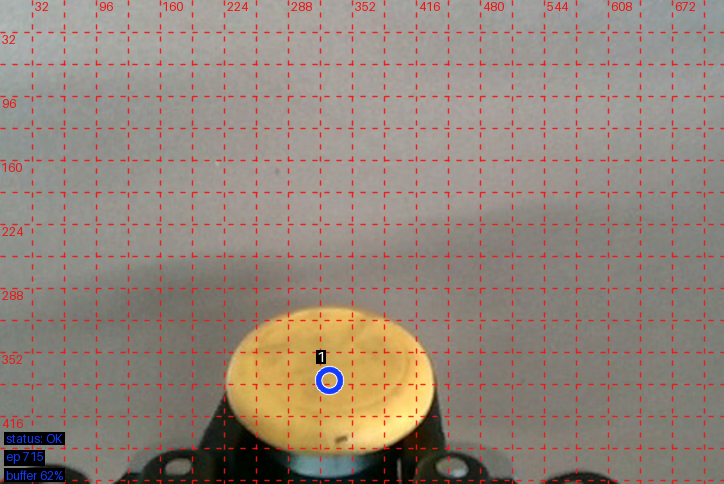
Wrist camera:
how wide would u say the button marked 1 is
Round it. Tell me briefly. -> The button marked 1 is approximately 0.04 meters in width.
